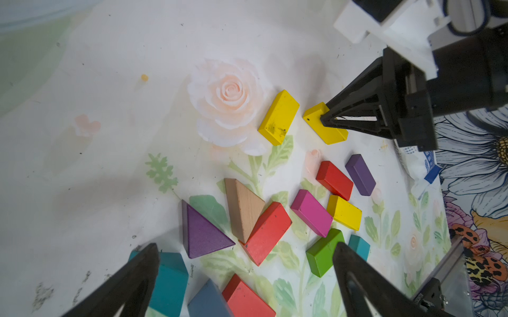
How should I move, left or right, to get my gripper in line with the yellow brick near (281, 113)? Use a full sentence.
The yellow brick near (281, 113) is positioned to the gripper's right.
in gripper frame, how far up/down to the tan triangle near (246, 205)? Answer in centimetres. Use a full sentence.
For the arm to point straight at the tan triangle near (246, 205), its up/down shift in the gripper frame is 3.0cm down.
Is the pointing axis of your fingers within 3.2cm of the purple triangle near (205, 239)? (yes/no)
no
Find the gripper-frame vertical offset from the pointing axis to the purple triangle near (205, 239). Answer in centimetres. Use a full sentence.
The up/down move of the end effector in its own frame that lines it up with the purple triangle near (205, 239) is 3.9cm down.
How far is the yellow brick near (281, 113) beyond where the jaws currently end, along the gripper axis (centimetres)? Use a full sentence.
The approach depth from the fingertips to the yellow brick near (281, 113) is about 15.4cm.
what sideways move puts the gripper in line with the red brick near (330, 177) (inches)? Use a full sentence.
The lateral move that lines the hand up with the red brick near (330, 177) is 4.6in right.
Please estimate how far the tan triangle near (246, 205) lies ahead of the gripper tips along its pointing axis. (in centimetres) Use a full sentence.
Along where the gripper points, the separation between its tips and the tan triangle near (246, 205) is 6.8cm.
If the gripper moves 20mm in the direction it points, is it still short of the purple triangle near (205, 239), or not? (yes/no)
yes
